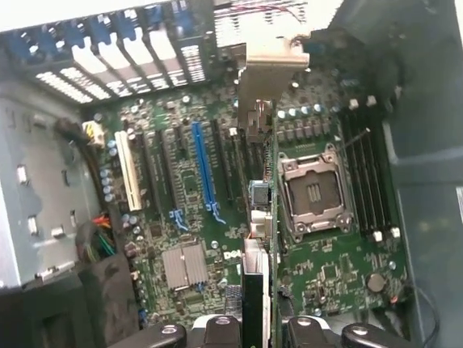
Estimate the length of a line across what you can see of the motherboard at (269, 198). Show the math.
Real span ≈ 30.5 cm
Edge pixels: (124, 234), (387, 170)
Span in pixels = √((387 − 124)² + (234 − 170)²) = 271 px
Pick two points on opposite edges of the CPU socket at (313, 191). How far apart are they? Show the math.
Real span ≈ 8.4 cm
Edge pixels: (307, 156), (321, 230)
Span in pixels = √((321 − 307)² + (230 − 156)²) = 75 px
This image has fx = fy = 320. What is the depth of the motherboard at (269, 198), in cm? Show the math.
Depth = focal length × real span ÷ span in pixels = 320 × 30.5 ÷ 271 = 36.0 cm
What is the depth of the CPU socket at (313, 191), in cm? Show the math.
Depth = focal length × real span ÷ span in pixels = 320 × 8.4 ÷ 75 = 35.8 cm
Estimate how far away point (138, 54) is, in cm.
26.1
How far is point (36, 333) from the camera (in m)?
0.211
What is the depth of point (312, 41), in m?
0.343
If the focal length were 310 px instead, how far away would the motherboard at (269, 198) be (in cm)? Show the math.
Depth = focal length × real span ÷ span in pixels = 310 × 30.5 ÷ 271 = 34.9 cm
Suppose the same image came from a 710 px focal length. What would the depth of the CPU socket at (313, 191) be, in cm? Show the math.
Depth = focal length × real span ÷ span in pixels = 710 × 8.4 ÷ 75 = 79.5 cm
